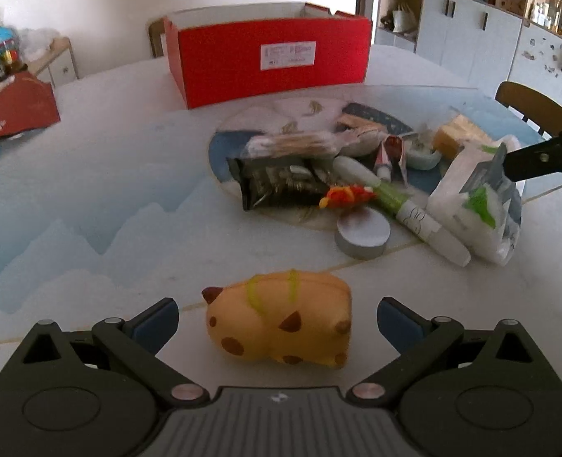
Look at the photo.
**Question:** please estimate depth for the round tin at (x=362, y=234)
(Unit: m) No need to be exact.
**Answer:** That's 0.23m.

**Question:** How distant is the round tin at (x=362, y=234) from the green-and-white tube at (x=410, y=212), in m? No need to be exact.
**Answer:** Somewhere around 0.05m.

**Question:** Please estimate how far the yellow spotted toy at (x=282, y=319) lies from the black packet at (x=278, y=183). (Unit: m) No need to be exact.
**Answer:** Roughly 0.13m.

**Question:** Estimate how far from the lens the yellow spotted toy at (x=282, y=319) is. (Unit: m) No need to be exact.
**Answer:** 0.13m from the camera.

**Question:** Given the green-and-white tube at (x=410, y=212) and the open red box at (x=273, y=63), return the one farther from the camera.
**Answer:** The open red box.

**Question:** Verify: the spot at (x=264, y=42) has smaller depth from the camera than the black packet at (x=278, y=183). Write 1 for yes and 0 for no.
**Answer:** 0

**Question:** Camera-to-spot at (x=288, y=213) range, in m? No need to be exact.
**Answer:** About 0.26m.

**Question:** Where along the depth axis is the spot at (x=360, y=258), counting from the camera, in m? No need to be exact.
**Answer:** It's 0.23m away.

